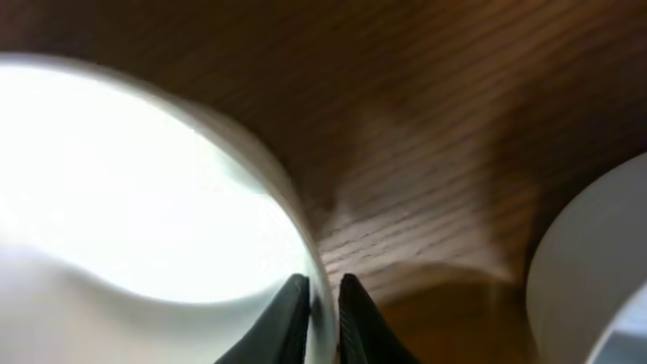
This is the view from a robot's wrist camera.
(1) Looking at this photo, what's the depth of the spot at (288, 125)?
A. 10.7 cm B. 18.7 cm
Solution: A
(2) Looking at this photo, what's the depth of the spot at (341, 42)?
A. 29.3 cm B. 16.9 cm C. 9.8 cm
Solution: C
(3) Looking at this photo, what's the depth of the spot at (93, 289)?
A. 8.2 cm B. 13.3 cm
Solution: B
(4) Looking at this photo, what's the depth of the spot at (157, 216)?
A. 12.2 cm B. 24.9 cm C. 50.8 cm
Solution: A
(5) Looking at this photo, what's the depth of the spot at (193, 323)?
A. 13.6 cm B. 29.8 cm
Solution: A
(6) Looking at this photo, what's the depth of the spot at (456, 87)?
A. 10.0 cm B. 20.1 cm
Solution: A
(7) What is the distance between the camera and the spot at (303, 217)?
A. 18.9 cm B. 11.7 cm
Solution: B
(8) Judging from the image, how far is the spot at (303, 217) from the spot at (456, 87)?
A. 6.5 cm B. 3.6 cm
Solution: A
